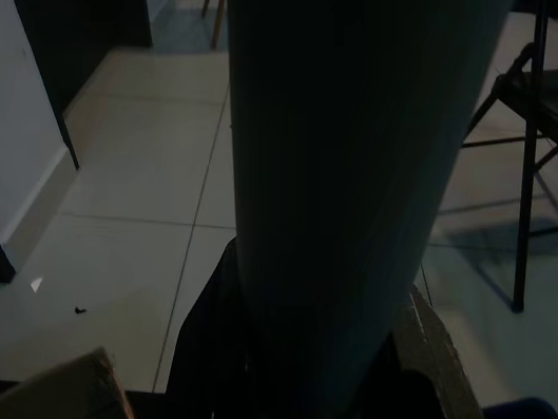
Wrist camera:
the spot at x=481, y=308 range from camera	957mm
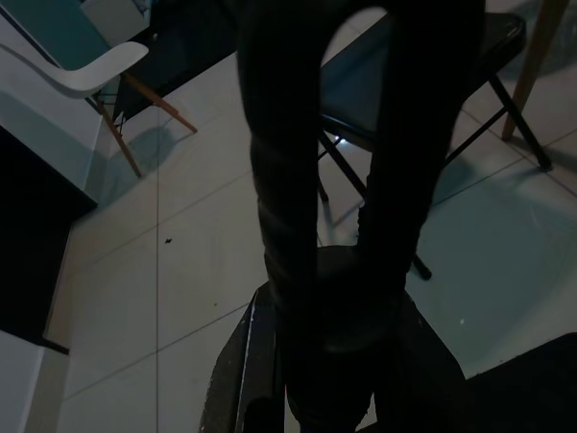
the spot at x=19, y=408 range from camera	1049mm
